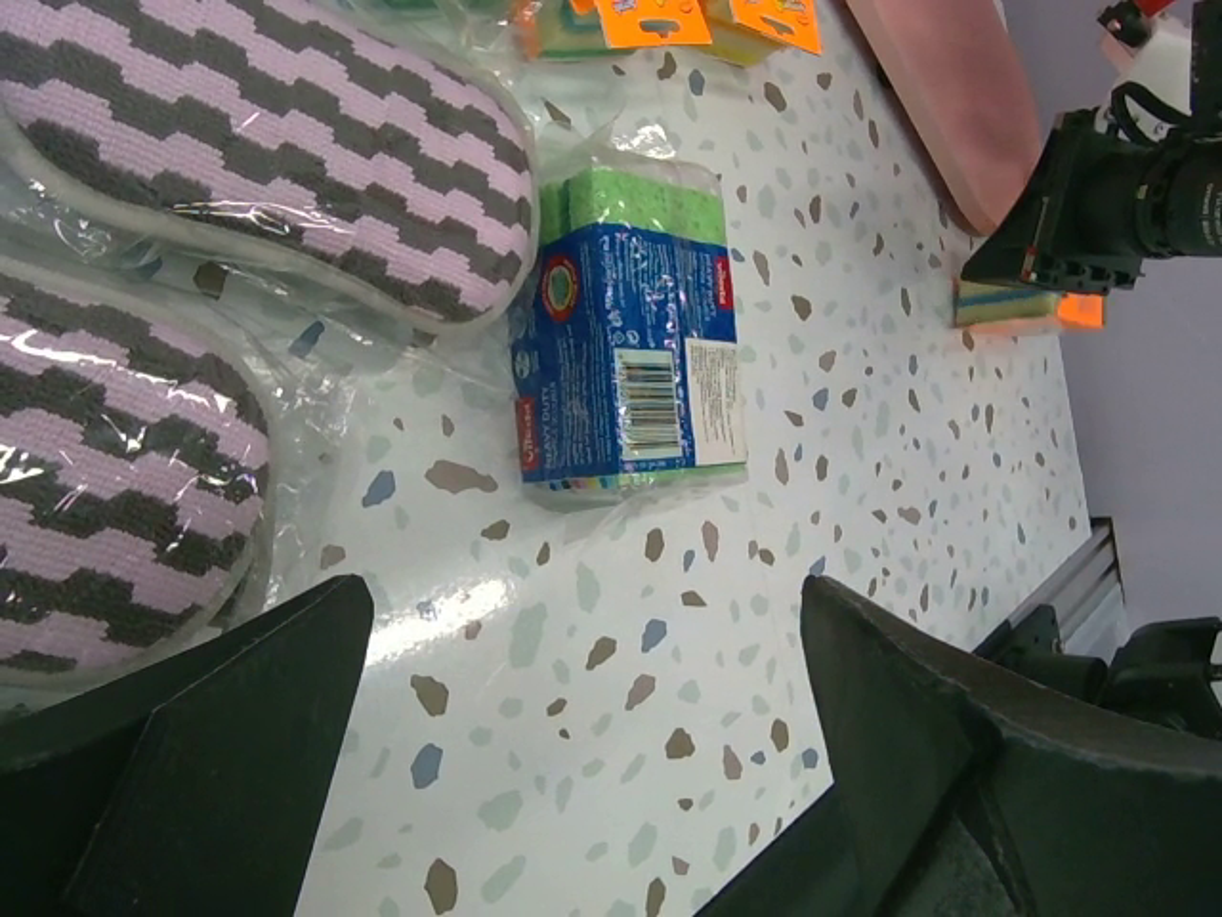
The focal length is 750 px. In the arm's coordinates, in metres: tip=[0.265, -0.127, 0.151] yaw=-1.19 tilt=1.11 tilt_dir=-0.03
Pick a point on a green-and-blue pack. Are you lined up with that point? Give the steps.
Green-and-blue pack: at (621, 325)
Spot straight below the gripper: (336, 571)
Gap right in the image ≈ 0.074 m
Gap up in the image ≈ 0.087 m
Image right, in the arm's axes = (cos(yaw), sin(yaw)) = (cos(-1.19), sin(-1.19)) = (0.372, -0.928)
Image up, in the arm's axes = (-sin(yaw), cos(yaw)) = (0.928, 0.372)
Move = gap right * image right + gap up * image up = 0.074 * (0.372, -0.928) + 0.087 * (0.928, 0.372) = (0.108, -0.036) m
New position = tip + move = (0.265, -0.127) + (0.108, -0.036) = (0.373, -0.163) m
Length of the move = sqrt(0.108^2 + (-0.036)^2) = 0.114 m
Lined up (within 0.02 m)? 0.114 >= 0.02, so no
